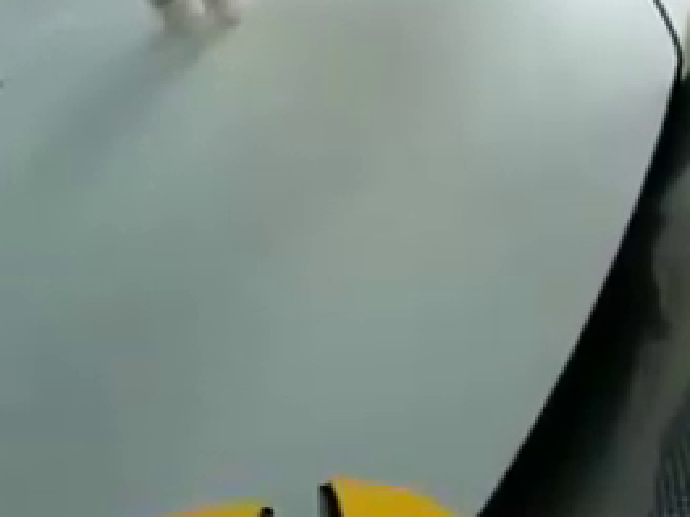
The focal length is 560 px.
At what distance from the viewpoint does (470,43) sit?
34.7cm

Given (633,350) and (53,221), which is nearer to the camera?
(633,350)

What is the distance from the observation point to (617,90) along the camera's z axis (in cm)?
29.9

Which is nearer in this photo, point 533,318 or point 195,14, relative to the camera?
point 533,318

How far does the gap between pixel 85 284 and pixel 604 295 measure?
0.276 m

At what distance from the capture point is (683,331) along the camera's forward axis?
0.206 metres

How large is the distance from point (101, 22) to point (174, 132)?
0.804 ft

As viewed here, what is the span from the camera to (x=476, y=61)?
1.101ft

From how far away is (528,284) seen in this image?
0.803ft

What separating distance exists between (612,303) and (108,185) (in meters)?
0.306

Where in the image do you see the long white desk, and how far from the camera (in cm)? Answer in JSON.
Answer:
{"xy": [313, 234], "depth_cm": 28.5}

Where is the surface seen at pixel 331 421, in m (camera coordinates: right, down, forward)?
(-0.005, 0.069, 0.229)

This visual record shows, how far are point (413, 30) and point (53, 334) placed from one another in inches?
12.08

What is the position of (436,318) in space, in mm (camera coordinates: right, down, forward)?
(41, 27, 246)

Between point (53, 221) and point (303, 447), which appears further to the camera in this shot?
point (53, 221)

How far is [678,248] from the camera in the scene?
0.760 feet

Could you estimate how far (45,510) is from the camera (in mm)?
224

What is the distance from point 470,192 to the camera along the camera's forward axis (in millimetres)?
279
